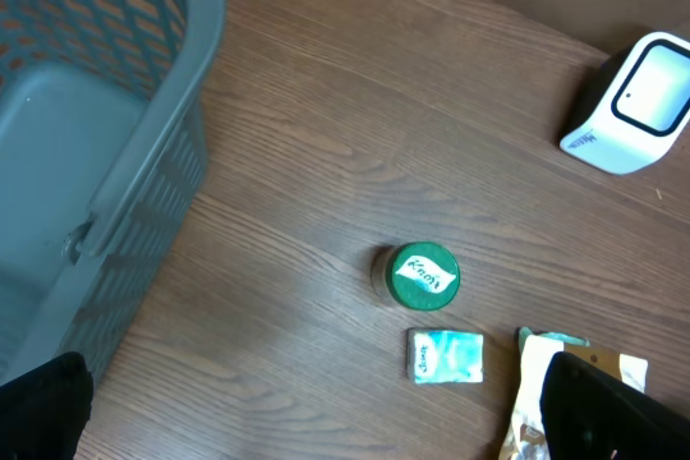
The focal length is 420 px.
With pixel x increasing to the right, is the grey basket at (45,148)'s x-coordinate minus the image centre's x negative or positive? negative
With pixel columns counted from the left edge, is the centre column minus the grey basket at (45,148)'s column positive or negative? positive
